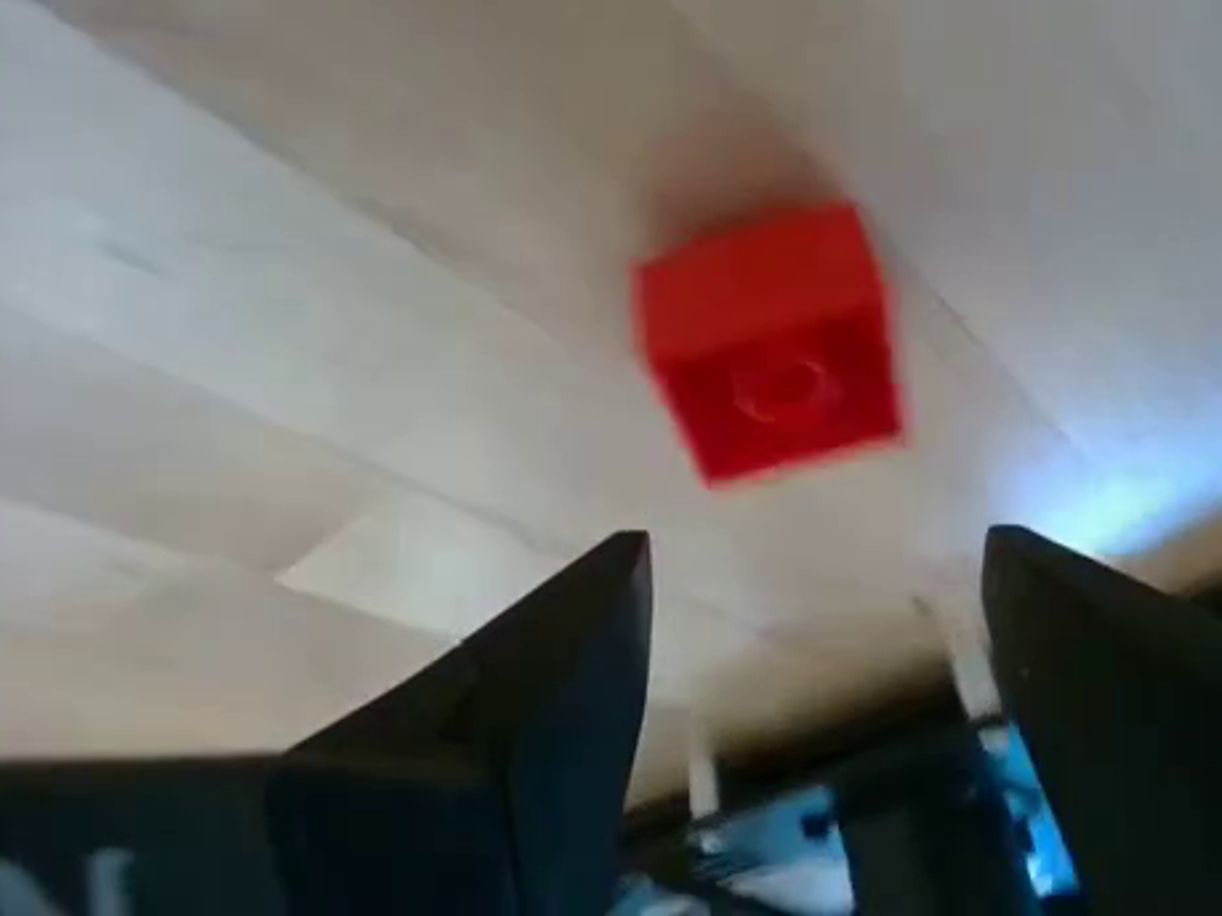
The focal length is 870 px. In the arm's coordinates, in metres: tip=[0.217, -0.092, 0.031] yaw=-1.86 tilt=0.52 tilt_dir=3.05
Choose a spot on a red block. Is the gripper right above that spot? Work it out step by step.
Red block: pixel (765, 331)
Spot straight below the gripper: (780, 426)
Offset right in the image ≈ -0.004 m
Offset up in the image ≈ 0.020 m
Image right, in the arm's axes = (cos(yaw), sin(yaw)) = (cos(-1.86), sin(-1.86)) = (-0.285, -0.958)
Image up, in the arm's axes = (-sin(yaw), cos(yaw)) = (0.958, -0.285)
Move = offset right × image right + offset up × image up = -0.004 × (-0.285, -0.958) + 0.020 × (0.958, -0.285) = (0.020, -0.002) m
Goal = tip + move = (0.217, -0.092) + (0.020, -0.002) = (0.237, -0.094) m
Distance to move = √(0.020² + (-0.002)²) = 0.02010 m
Lined up (within 0.02 m)? 0.02010 ≥ 0.02, so no
